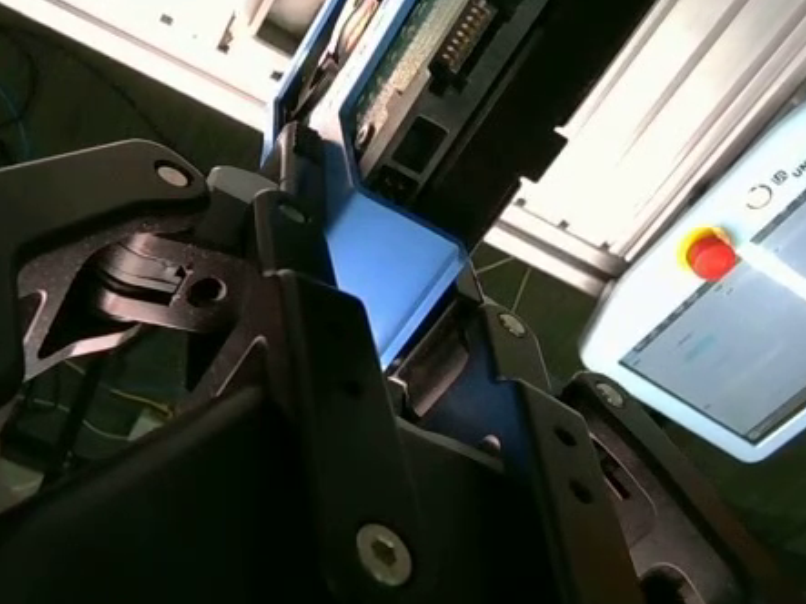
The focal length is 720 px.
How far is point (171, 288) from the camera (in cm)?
10.9
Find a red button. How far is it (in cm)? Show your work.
Position in the image: (710, 257)
Endpoints: (695, 241), (727, 274)
Apparent size = sqrt((727 - 695)^2 + (274 - 241)^2) = 46 px
Physical size ≈ 3.1 cm
Distance from the camera = focal length * physical size / apparent size = 720 * 3.1 / 46 = 48.5 cm
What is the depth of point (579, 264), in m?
0.550
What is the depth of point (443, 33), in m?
0.127
